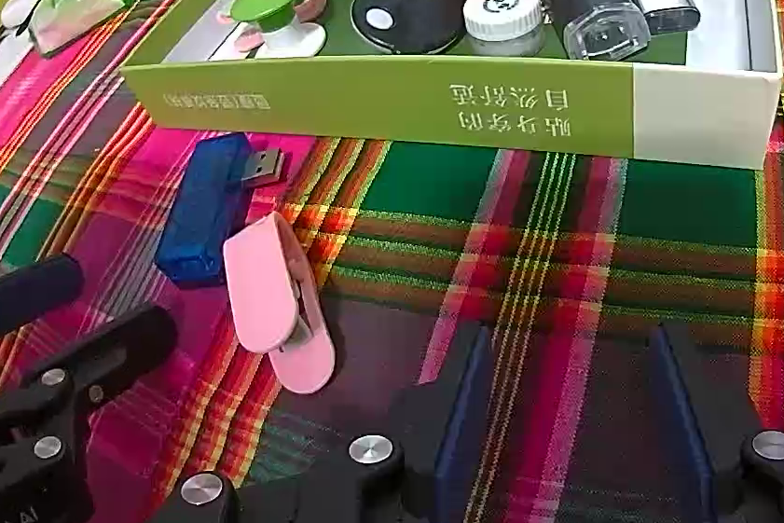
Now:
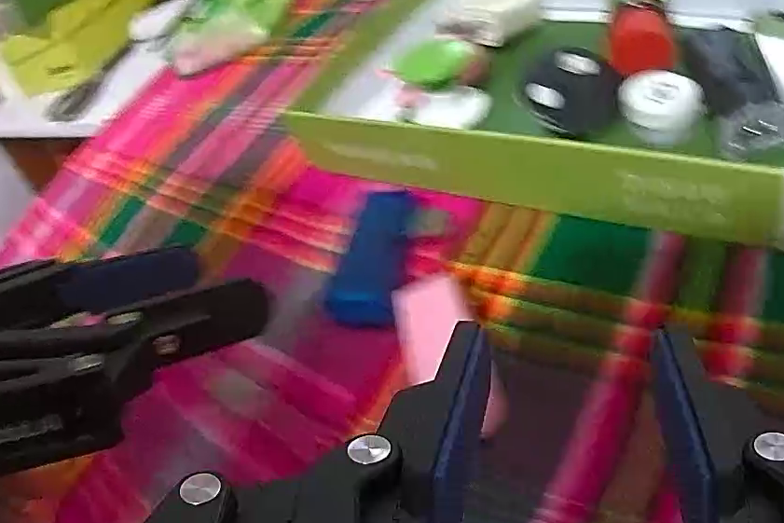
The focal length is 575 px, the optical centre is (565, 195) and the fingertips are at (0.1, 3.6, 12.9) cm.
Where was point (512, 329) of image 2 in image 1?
[348, 270]
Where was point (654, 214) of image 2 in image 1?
[495, 129]
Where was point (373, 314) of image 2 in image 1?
[206, 270]
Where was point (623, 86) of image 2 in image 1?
[466, 3]
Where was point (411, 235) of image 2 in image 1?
[243, 180]
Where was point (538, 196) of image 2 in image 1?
[372, 124]
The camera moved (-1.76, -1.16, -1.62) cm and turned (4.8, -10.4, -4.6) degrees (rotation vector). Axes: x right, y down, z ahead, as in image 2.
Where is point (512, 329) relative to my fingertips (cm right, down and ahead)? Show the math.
Same point in image 1: (348, 270)
Lens distortion: too large to triangulate
Depth ≈ 17.1 cm
Right of the camera = (x - centre x) · depth / focal length = (512 - 565) · 17.1 / 575 = -1.6 cm
Down from the camera = (y - centre y) · depth / focal length = (329 - 195) · 17.1 / 575 = 4.0 cm
Offset = (right, down, depth) - fingertips = (-1.6, 4.0, 17.1) - (0.1, 3.6, 12.9) = (-1.7, 0.4, 4.2) cm
Between the fingers? no
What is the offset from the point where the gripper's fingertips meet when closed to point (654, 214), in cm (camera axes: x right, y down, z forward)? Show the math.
Same point in image 1: (495, 129)
Lens distortion: small
Without the rotation = (495, 129) rotated by (-4.8, 10.4, 4.6) degrees = (603, 177)
Disparity in x = 603 - 654 = -51 px
Pixels from centre = 603 - 565 = 38 px
Depth = (focal length · move right - pixels from centre · move ahead) / disparity = (575 · (-1.76) - 38 · (-1.62)) / (-51) = (-1012 - (-61.56)) / (-51) = -950.44 / (-51) = 18.6 cm
Right of the camera = (x - centre x) · depth / focal length = (654 - 565) · 18.6 / 575 = 2.9 cm
Down from the camera = (y - centre y) · depth / focal length = (214 - 195) · 18.6 / 575 = 0.6 cm
Offset = (right, down, depth) - fingertips = (2.9, 0.6, 18.6) - (0.1, 3.6, 12.9) = (2.8, -3.0, 5.7) cm
Between the fingers? no
